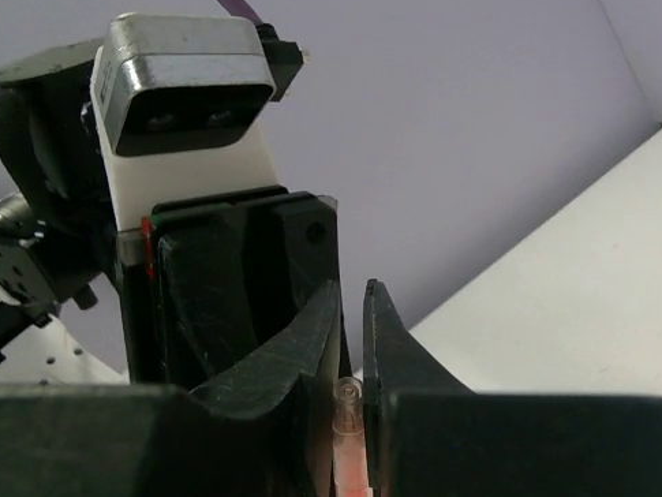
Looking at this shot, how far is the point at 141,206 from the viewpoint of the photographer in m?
0.168

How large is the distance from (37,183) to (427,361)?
18.9 centimetres

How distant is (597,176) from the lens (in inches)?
32.71

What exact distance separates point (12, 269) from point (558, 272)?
1.743 ft

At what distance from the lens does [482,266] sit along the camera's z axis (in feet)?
2.663

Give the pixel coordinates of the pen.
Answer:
(351, 463)

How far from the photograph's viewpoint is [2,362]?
45.6cm

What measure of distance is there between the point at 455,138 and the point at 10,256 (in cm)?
62.4

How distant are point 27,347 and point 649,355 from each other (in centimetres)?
51.8

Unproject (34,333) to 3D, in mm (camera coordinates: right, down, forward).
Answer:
(-248, 71, 472)

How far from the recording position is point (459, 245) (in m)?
0.797

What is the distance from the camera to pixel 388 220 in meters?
0.764

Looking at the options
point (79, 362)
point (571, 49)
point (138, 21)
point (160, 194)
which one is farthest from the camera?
point (571, 49)

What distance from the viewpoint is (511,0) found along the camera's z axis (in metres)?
0.741

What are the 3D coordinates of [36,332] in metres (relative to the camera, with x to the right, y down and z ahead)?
(-0.248, 0.070, 0.473)

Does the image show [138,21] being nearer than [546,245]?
Yes

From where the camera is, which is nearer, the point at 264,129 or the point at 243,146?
the point at 243,146

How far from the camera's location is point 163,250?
16.2cm
